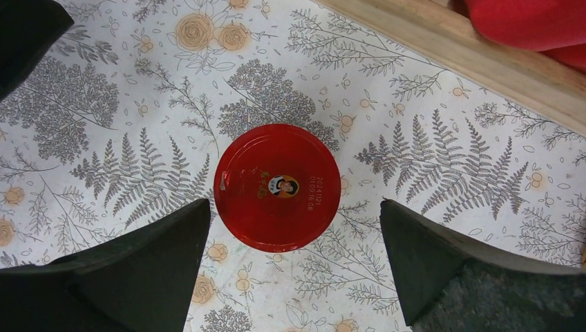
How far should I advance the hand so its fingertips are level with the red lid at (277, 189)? 6 mm more.
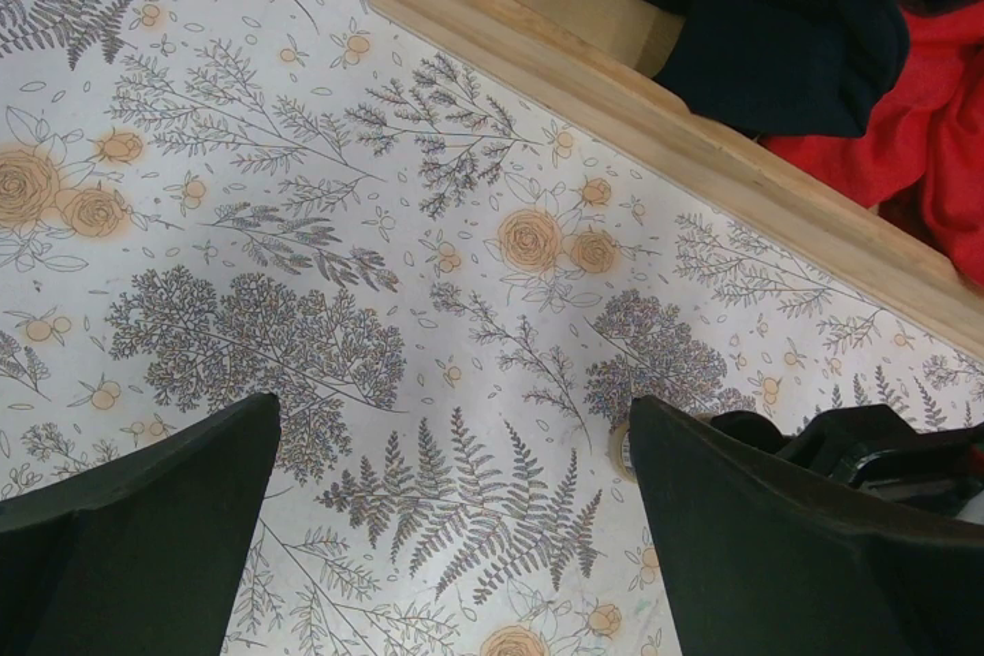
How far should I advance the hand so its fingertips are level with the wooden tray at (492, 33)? 261 mm more.
